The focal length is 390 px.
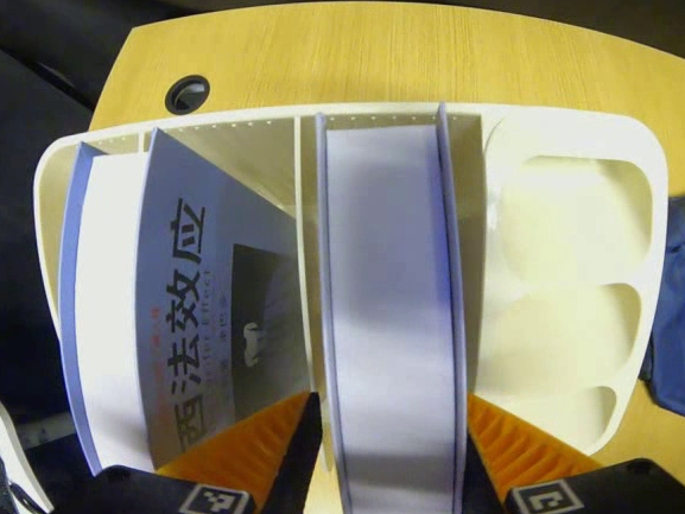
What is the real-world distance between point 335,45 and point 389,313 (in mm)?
354

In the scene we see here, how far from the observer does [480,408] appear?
121 millimetres

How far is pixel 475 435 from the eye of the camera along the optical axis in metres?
0.102

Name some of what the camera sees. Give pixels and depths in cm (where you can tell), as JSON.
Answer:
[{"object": "thick book", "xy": [392, 330], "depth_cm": 10.2}, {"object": "white bookshelf", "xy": [576, 162]}]

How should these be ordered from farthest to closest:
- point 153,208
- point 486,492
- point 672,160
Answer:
1. point 672,160
2. point 153,208
3. point 486,492

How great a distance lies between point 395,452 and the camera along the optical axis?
0.097 metres

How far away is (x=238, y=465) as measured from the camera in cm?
9.1

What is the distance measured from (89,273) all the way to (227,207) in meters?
0.070

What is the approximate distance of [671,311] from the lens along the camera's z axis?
235 millimetres

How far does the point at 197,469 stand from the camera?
0.086 meters

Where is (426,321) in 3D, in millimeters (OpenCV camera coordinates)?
(23, 21, 101)

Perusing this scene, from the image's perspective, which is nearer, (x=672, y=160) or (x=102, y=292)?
(x=102, y=292)

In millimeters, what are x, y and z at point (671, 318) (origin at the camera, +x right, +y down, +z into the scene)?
(289, 69, 235)

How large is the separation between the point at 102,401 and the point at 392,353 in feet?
0.314

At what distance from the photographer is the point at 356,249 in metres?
0.105

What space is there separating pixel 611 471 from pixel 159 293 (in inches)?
5.38

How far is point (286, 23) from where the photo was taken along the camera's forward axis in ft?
1.109
